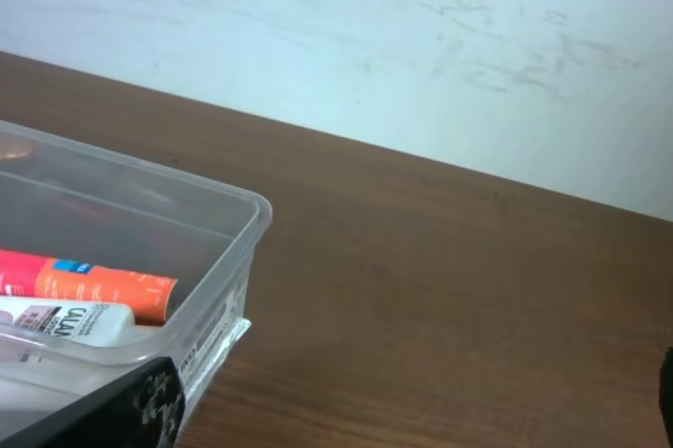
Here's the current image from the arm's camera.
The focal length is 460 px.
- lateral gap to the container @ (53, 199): left by 21.7 cm
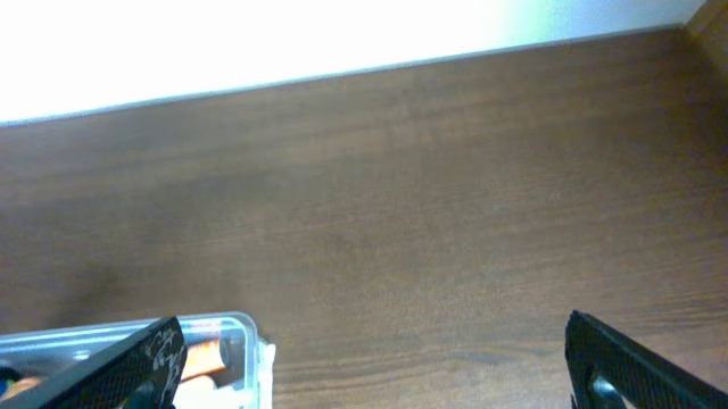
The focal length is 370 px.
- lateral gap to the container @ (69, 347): left by 26.7 cm
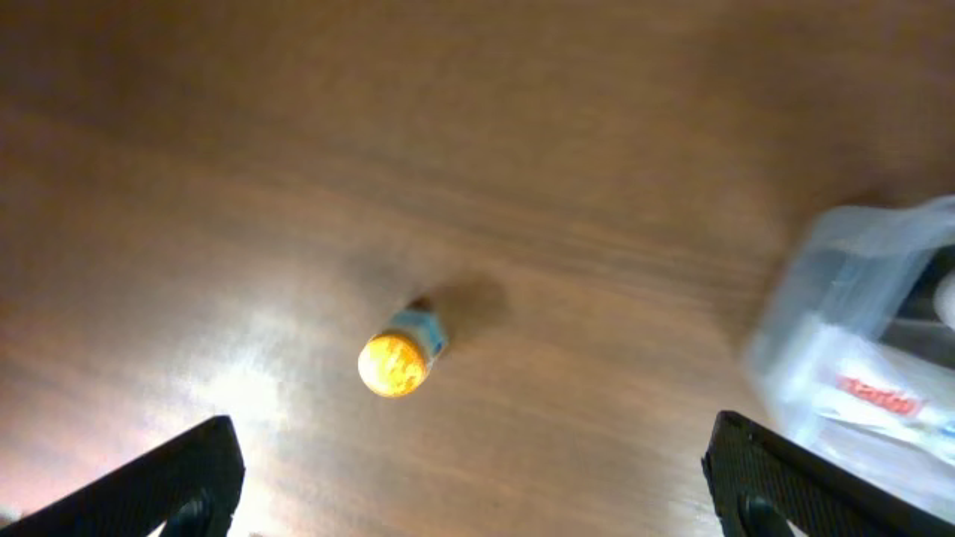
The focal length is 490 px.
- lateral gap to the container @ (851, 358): right by 20.7 cm
